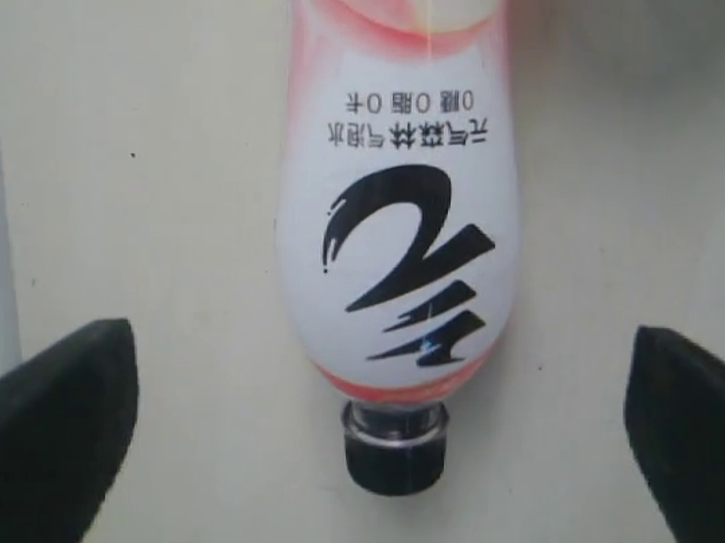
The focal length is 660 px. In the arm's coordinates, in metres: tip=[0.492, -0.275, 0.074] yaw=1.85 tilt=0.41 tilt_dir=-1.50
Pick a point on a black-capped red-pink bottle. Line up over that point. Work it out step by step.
Black-capped red-pink bottle: at (400, 226)
Spot straight below the gripper: (453, 293)
Gap right in the picture ≈ -0.012 m
Gap up in the picture ≈ 0.016 m
Picture right, in the arm's axes = (cos(yaw), sin(yaw)) = (cos(1.85), sin(1.85)) = (-0.276, 0.961)
Picture up, in the arm's axes = (-sin(yaw), cos(yaw)) = (-0.961, -0.276)
Move = gap right × picture right + gap up × picture up = -0.012 × (-0.276, 0.961) + 0.016 × (-0.961, -0.276) = (-0.012, -0.016) m
New position = tip + move = (0.492, -0.275) + (-0.012, -0.016) = (0.480, -0.291) m
Length of the move = √((-0.012)² + (-0.016)²) = 0.02000 m
Already lined up (within 0.02 m)? 0.02000 ≥ 0.02, so no
